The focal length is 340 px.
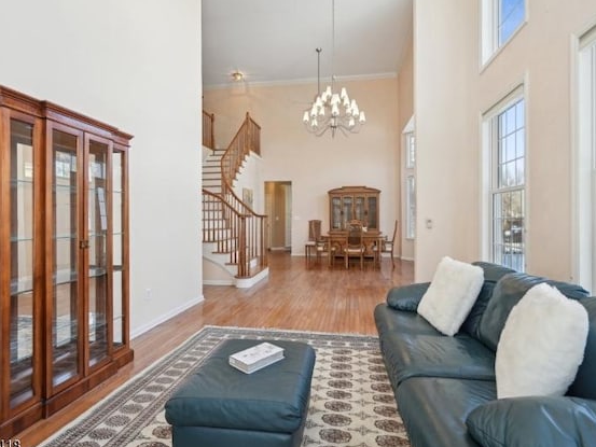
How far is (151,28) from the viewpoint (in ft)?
12.1

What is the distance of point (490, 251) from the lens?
12.4 feet

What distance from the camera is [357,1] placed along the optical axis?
245 inches

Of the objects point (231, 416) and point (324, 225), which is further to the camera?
point (324, 225)

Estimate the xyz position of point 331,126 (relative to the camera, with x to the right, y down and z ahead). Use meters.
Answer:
(0.68, -1.95, 6.85)

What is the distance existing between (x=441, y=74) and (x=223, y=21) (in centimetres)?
472

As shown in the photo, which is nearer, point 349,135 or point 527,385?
point 527,385

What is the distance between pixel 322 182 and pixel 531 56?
23.8ft

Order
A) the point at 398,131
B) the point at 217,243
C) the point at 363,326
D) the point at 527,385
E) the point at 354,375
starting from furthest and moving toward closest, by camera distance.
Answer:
1. the point at 398,131
2. the point at 217,243
3. the point at 363,326
4. the point at 354,375
5. the point at 527,385

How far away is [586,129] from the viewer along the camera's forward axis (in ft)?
7.20

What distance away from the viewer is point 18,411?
6.16 ft

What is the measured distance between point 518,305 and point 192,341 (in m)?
2.72

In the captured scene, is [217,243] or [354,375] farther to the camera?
[217,243]

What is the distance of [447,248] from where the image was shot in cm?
425

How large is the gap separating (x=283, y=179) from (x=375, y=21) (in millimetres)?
4737

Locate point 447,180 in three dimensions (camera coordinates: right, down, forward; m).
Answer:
(1.88, -0.54, 4.23)

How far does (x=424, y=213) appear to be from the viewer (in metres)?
4.26

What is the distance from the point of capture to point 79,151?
2291mm

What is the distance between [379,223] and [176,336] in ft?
23.4

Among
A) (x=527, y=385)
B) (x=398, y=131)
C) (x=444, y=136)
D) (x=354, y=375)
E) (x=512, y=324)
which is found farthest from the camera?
(x=398, y=131)

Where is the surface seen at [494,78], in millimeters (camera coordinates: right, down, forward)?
(2054, -1521, 3523)

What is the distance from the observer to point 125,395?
2271mm

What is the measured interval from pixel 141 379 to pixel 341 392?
144 cm
